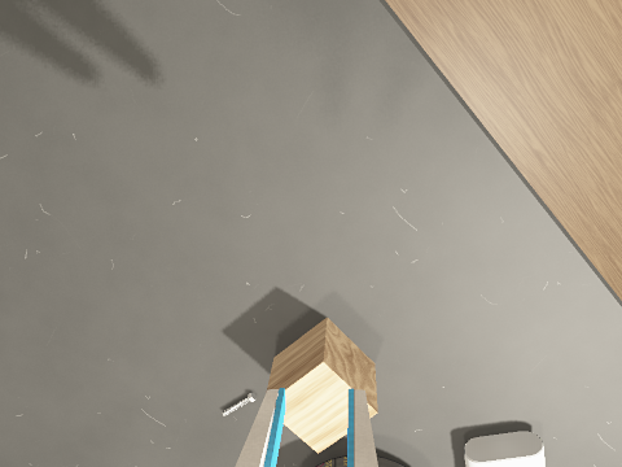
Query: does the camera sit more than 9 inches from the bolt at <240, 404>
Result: Yes.
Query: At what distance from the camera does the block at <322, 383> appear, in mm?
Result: Roughly 254 millimetres.
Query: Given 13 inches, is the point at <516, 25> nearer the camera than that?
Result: No.
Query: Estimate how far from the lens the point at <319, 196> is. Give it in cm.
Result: The camera is 25.9 centimetres from the point at <319, 196>.
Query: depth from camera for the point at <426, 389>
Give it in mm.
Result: Its depth is about 298 millimetres.
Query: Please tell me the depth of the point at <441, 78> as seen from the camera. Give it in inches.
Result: 9.2 inches, roughly.
